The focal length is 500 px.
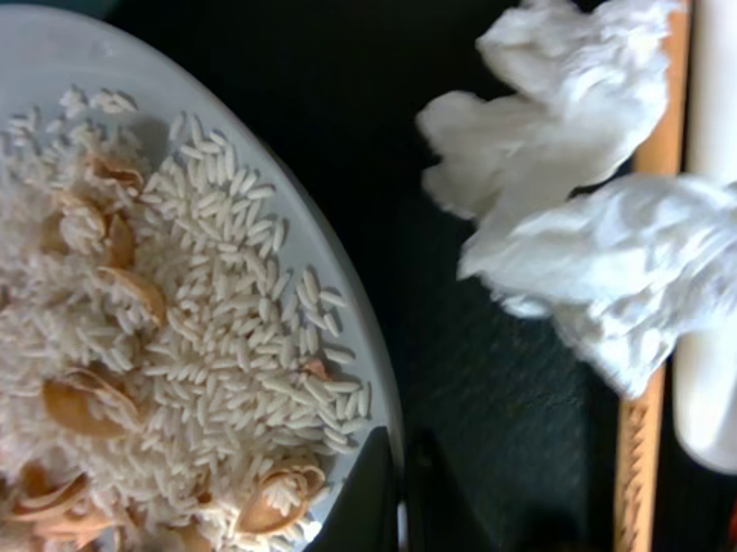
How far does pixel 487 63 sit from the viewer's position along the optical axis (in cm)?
10.7

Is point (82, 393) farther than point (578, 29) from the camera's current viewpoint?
Yes

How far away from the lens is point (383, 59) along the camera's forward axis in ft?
0.379

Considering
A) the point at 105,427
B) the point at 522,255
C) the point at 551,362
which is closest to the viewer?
the point at 522,255

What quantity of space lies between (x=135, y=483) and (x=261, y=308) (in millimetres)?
61

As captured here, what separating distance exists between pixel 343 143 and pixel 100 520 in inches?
4.73

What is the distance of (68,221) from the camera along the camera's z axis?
13.6 cm

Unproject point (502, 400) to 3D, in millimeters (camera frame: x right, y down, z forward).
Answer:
(33, 31, 120)

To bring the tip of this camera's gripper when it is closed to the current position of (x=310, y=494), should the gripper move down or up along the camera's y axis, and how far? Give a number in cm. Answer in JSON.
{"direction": "down", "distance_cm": 1.9}

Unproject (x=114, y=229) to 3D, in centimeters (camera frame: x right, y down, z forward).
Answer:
(-6.4, -1.2, 13.2)

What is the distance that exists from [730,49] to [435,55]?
0.057 m

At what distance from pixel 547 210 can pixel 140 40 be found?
0.342 ft

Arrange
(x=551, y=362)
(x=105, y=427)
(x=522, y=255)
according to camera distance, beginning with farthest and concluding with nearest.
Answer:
(x=105, y=427) > (x=551, y=362) > (x=522, y=255)

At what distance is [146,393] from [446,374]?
0.078 m

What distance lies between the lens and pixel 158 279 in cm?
13.2

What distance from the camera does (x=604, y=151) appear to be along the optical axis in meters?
0.084

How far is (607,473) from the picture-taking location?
114 millimetres

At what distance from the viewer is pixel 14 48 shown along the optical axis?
0.132 metres

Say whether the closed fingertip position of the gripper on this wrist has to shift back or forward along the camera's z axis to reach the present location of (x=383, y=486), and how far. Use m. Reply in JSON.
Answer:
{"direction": "back", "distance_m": 0.025}

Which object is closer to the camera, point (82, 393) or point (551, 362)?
point (551, 362)

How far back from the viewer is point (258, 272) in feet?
0.400

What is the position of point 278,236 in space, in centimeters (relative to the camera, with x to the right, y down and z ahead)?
(-2.1, -0.9, 11.9)

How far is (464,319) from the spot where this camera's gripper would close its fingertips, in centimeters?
3.8

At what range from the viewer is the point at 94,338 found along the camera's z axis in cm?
13.7

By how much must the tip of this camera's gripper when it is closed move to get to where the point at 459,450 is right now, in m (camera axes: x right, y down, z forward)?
(0.017, 0.011, 0.031)

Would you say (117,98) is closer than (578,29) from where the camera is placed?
No

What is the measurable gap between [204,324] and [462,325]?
0.210ft
